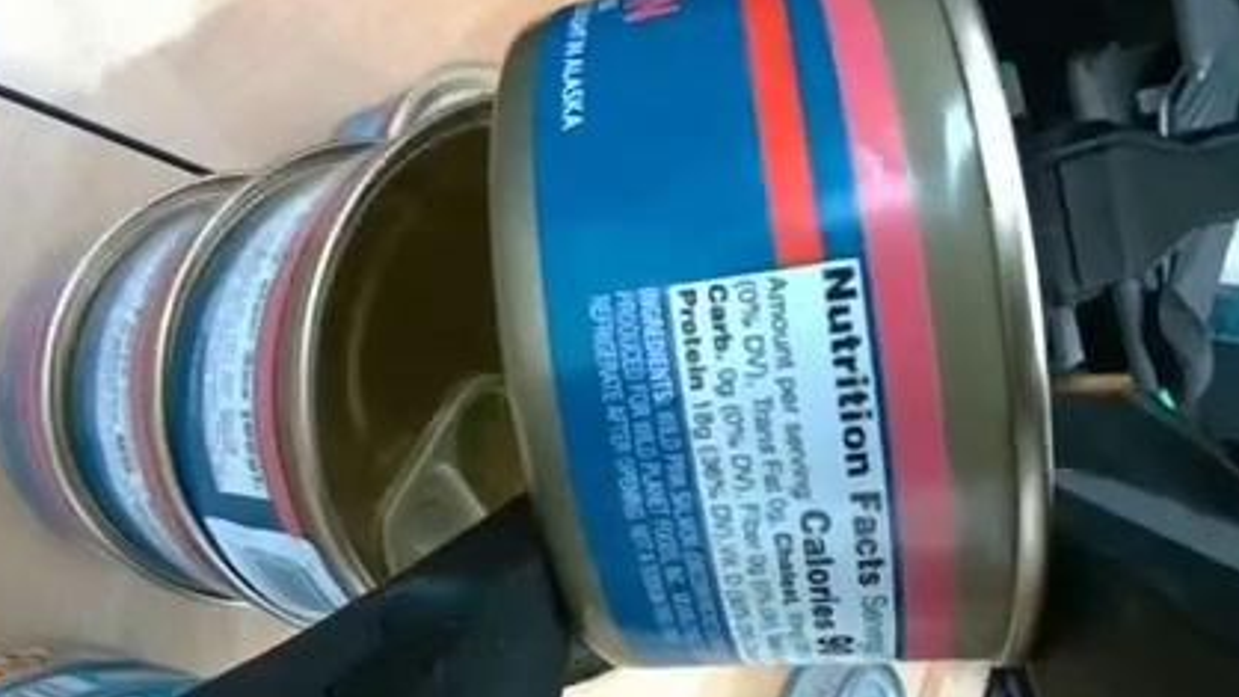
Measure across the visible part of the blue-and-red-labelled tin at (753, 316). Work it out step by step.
Actual size ≈ 4.6 cm
Edge pixels: (506, 346), (1036, 282)
Apparent size = sqrt((1036 - 506)^2 + (346 - 282)^2) = 534 px
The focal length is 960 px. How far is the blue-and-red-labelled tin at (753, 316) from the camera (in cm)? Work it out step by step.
Depth = focal length * actual size / apparent size = 960 * 4.6 / 534 = 8.3 cm
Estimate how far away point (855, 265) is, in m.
0.079
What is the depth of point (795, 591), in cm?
9.0
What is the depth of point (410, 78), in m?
0.324
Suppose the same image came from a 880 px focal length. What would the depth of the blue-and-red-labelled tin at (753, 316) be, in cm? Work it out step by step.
Depth = focal length * actual size / apparent size = 880 * 4.6 / 534 = 7.6 cm
